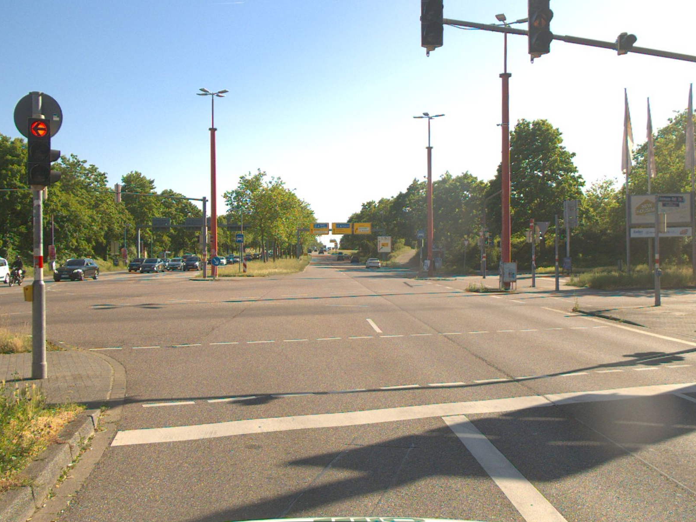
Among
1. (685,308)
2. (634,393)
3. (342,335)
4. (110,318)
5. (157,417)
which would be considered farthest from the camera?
(685,308)

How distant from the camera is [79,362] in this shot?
10.4 m

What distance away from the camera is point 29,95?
893 cm

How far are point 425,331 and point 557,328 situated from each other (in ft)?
10.5

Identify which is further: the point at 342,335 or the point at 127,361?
the point at 342,335

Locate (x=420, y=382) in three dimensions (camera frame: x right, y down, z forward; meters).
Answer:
(0.91, 1.45, 8.87)

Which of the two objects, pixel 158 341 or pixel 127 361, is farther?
pixel 158 341

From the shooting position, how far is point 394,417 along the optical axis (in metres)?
6.88

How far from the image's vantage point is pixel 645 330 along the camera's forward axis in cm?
1564

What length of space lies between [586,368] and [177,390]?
5737mm

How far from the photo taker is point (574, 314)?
63.9 ft

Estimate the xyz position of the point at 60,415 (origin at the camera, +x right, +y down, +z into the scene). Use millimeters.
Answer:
(-2535, 1297, 6141)

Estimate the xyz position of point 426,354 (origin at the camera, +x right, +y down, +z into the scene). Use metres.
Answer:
(1.27, 1.46, 11.48)

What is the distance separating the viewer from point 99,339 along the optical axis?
13123 mm

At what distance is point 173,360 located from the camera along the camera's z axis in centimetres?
1071

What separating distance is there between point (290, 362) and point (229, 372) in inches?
49.8

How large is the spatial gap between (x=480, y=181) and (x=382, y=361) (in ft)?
219

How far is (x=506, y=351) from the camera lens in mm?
11924

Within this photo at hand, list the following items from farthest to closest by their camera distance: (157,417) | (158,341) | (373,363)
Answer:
(158,341), (373,363), (157,417)

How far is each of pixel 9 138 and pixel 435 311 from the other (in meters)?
58.3

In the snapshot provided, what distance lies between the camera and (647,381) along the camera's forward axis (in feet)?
29.6

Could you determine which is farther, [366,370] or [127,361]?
[127,361]

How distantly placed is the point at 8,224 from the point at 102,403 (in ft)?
224
